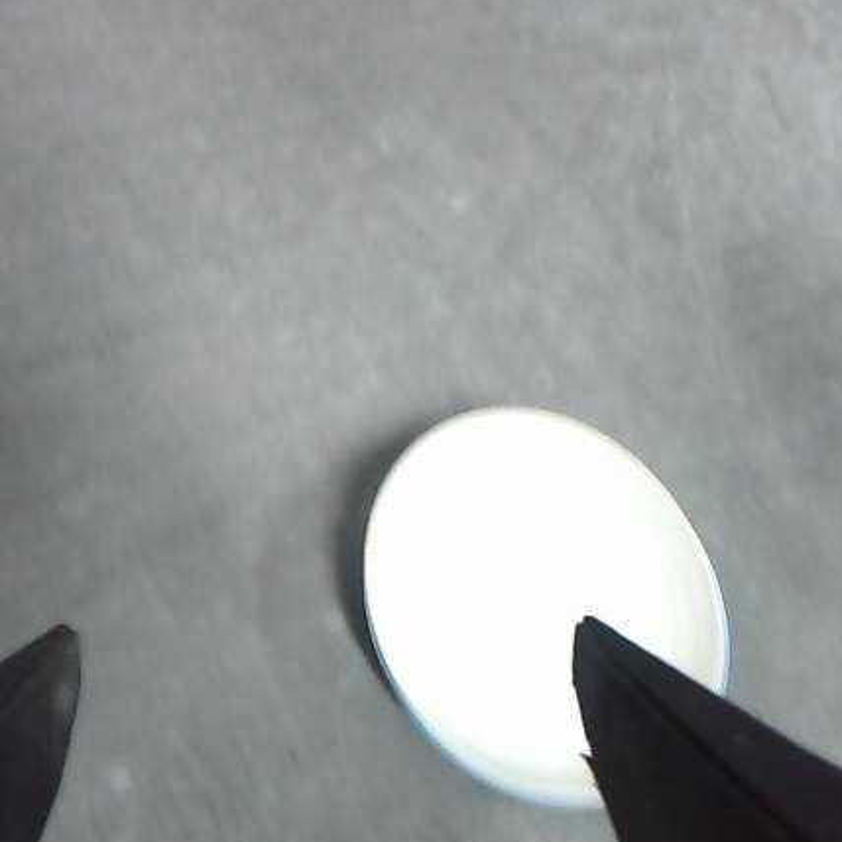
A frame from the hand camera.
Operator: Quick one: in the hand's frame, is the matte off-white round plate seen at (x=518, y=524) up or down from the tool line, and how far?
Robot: down 0.153 m
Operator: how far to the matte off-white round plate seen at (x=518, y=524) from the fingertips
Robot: approx. 0.393 m
